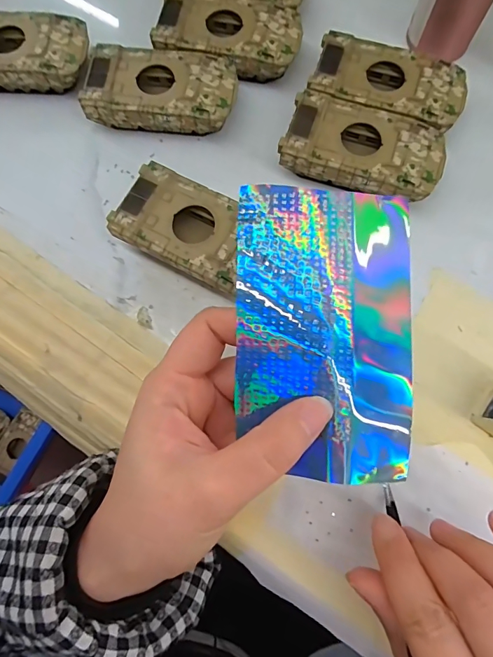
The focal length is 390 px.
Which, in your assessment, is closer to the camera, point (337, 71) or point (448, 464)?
point (448, 464)

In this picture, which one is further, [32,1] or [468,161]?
[32,1]

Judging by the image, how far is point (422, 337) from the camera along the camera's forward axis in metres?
0.232

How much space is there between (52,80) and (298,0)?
178mm

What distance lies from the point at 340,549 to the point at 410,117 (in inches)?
10.03

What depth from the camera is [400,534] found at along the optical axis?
178 mm

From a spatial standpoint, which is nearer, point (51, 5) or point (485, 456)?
point (485, 456)

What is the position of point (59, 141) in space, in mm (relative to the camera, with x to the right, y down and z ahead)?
(-128, -128, 269)

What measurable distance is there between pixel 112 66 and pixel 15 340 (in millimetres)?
184

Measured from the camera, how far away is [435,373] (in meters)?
0.226

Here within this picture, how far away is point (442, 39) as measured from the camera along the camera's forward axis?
10.71 inches

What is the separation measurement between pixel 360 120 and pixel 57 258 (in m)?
0.209

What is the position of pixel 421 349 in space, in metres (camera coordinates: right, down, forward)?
(0.103, 0.012, 0.230)

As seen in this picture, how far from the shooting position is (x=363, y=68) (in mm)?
254

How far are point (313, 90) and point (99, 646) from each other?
12.29 inches

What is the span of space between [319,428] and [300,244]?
76 mm

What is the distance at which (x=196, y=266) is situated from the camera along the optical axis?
0.726 feet

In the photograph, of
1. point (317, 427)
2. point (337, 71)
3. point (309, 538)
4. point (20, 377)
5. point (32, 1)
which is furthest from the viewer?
point (32, 1)

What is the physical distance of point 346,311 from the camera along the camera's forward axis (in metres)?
0.164

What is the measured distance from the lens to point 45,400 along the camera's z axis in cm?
22.6

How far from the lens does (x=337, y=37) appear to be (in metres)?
0.259

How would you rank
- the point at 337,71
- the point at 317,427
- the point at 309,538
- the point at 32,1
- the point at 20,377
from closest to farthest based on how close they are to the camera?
the point at 317,427 < the point at 309,538 < the point at 20,377 < the point at 337,71 < the point at 32,1

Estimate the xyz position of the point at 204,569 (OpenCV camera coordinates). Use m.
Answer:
(-0.023, 0.130, 0.212)
